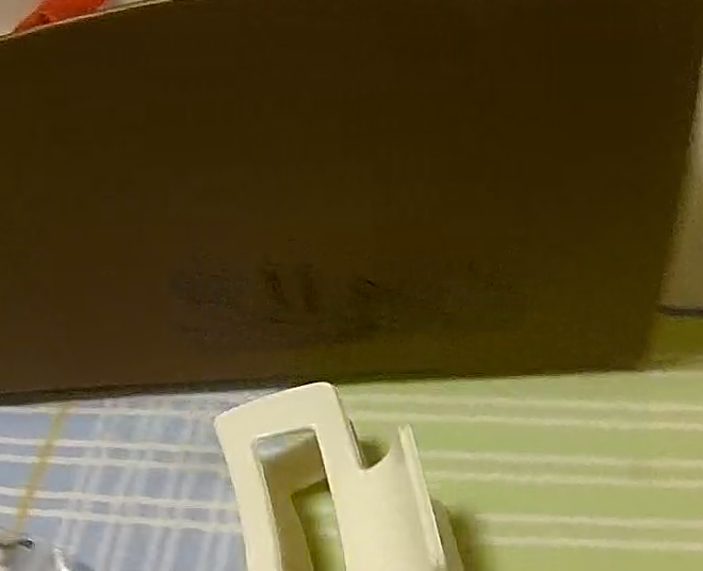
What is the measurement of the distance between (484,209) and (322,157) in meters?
0.037

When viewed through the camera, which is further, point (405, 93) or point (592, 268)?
point (592, 268)

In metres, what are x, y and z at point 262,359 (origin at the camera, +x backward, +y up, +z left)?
(-0.214, -0.020, 0.024)

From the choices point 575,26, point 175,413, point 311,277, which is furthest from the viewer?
point 175,413

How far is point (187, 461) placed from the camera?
0.691ft

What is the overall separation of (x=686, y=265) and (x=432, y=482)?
107mm

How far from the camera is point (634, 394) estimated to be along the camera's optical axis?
204mm

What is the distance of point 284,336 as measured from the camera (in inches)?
8.12

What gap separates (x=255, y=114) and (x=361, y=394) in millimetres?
92

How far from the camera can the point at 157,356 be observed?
215mm

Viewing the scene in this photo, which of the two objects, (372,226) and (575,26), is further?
(372,226)

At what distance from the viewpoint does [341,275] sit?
7.45 inches

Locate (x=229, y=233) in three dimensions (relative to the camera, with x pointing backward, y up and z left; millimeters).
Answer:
(-180, 12, 27)

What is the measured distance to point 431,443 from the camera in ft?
0.668

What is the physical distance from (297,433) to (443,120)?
0.227ft

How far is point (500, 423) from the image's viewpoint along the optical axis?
20.4cm

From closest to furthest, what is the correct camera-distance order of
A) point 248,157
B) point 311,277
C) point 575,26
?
point 575,26 < point 248,157 < point 311,277

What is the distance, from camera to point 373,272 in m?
0.188

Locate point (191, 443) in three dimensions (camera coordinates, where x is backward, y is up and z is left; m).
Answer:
(-0.215, -0.043, 0.045)

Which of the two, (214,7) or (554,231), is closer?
(214,7)

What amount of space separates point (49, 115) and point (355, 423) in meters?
0.112

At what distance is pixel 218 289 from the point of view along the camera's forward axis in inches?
7.66

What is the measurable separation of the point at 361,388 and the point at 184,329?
0.051 m
